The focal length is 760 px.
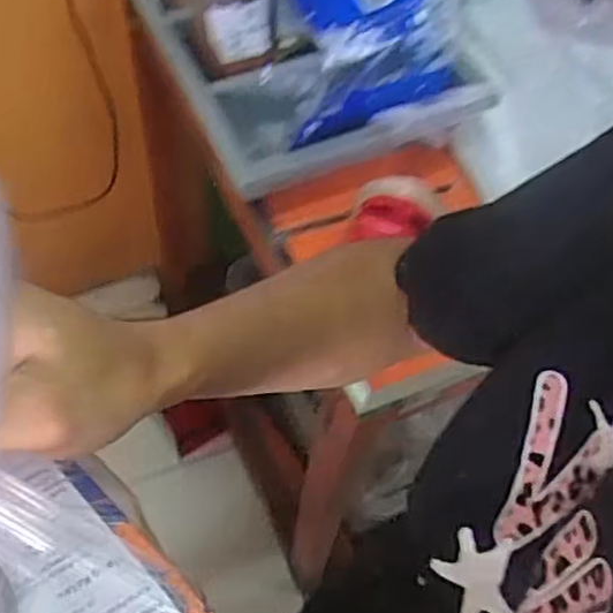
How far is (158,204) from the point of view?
1.66m

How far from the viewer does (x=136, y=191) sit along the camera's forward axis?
159.3 cm

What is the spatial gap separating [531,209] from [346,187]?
0.43 meters

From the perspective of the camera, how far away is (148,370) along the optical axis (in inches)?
10.84

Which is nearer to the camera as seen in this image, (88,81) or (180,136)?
(88,81)

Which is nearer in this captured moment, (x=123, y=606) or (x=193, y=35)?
(x=123, y=606)

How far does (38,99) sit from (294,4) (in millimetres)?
686

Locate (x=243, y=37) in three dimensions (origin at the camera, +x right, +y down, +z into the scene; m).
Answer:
(-0.066, -0.271, 0.784)

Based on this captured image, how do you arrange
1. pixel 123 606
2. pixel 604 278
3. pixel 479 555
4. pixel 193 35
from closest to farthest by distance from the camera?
pixel 123 606 < pixel 604 278 < pixel 479 555 < pixel 193 35

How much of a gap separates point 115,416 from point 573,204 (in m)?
0.25

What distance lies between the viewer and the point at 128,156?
1507 mm

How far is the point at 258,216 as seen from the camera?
801mm

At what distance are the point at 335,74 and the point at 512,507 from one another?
0.52 metres

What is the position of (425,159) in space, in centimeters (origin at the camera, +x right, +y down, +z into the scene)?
(12.1, -15.2, 82.7)

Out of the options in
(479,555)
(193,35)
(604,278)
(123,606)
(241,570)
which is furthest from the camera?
(241,570)

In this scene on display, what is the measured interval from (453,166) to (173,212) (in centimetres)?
98.4

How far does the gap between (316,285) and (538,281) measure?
11.2 cm

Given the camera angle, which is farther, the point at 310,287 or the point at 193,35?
the point at 193,35

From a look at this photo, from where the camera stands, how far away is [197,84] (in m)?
0.77

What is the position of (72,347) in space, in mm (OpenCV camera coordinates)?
(-78, 14, 245)

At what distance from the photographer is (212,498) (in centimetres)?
146.5

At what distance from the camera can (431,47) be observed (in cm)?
80.4

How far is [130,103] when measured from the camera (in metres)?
1.39
